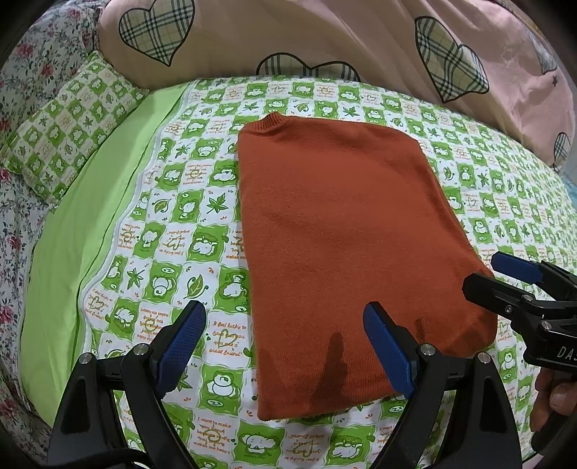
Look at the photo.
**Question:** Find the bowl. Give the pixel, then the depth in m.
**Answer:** I can't spot any bowl.

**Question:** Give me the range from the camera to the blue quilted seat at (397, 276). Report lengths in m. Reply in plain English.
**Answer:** I don't see the blue quilted seat anywhere in the frame.

